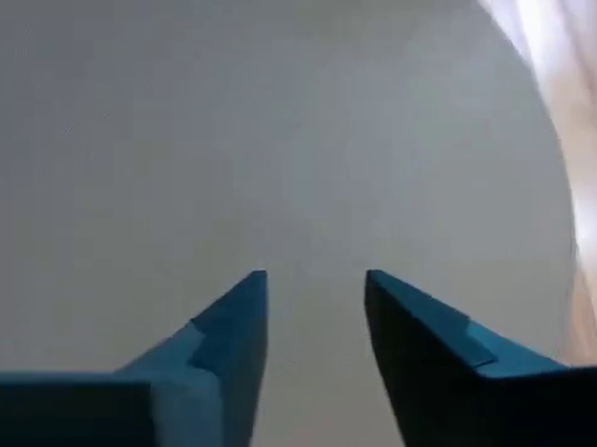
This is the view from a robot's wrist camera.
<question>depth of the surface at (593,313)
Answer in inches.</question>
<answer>9.3</answer>
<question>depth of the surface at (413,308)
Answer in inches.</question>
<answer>3.1</answer>
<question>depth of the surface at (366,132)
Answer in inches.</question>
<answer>8.8</answer>
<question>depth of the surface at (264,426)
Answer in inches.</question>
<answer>7.1</answer>
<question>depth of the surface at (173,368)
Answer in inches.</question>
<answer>2.3</answer>
